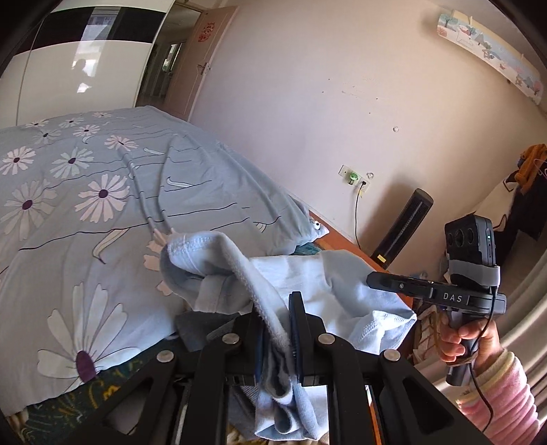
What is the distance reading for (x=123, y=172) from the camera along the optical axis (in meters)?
0.447

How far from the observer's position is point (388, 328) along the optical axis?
0.172 m

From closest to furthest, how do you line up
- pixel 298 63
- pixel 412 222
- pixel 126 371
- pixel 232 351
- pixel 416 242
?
1. pixel 232 351
2. pixel 126 371
3. pixel 412 222
4. pixel 416 242
5. pixel 298 63

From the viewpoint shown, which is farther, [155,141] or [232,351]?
[155,141]

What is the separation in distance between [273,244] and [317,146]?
4.687 ft

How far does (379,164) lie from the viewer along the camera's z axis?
1385 mm

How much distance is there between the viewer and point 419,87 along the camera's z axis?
1.044 metres

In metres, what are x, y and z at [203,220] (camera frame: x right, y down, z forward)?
(-0.140, -0.006, 0.410)

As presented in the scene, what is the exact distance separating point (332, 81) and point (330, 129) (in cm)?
43.8

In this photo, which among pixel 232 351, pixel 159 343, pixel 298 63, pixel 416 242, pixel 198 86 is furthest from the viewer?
pixel 198 86

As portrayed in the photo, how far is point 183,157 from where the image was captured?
1.981 ft

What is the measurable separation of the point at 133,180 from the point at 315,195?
1469 millimetres

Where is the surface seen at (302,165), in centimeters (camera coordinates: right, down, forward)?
(23.9, -47.8, 175.3)

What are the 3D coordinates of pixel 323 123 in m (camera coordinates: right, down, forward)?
(0.392, -0.805, 1.559)

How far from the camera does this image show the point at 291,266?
0.618 ft

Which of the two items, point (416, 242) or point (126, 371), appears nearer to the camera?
point (126, 371)

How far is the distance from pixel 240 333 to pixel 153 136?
2.763 ft

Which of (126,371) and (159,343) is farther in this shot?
(159,343)

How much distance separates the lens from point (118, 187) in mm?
398

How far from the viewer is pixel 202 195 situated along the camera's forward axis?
1.564 ft

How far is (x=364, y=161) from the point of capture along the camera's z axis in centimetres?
143.9

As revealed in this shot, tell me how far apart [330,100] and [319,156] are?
0.490 m

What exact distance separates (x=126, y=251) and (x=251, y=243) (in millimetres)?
227
